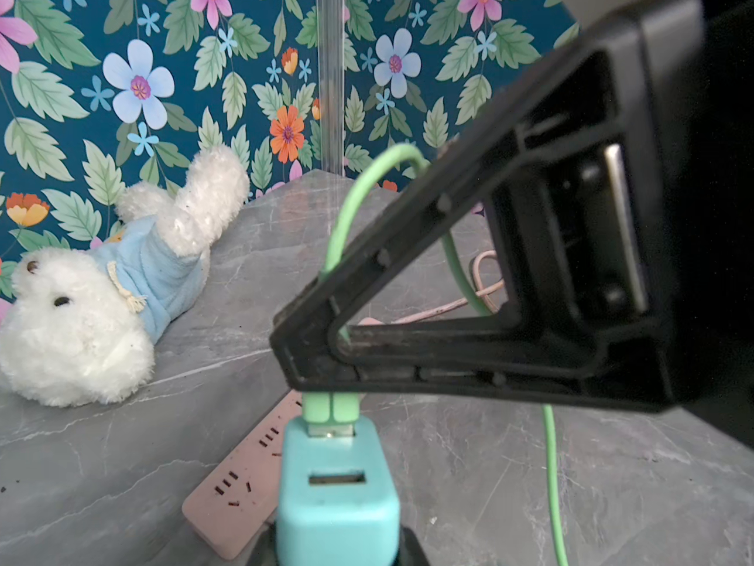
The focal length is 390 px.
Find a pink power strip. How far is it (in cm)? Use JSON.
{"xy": [228, 508], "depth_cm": 25.9}
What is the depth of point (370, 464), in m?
0.082
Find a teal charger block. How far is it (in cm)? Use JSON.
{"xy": [337, 505], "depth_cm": 7.2}
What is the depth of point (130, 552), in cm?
26.4
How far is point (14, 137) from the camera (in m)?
0.403
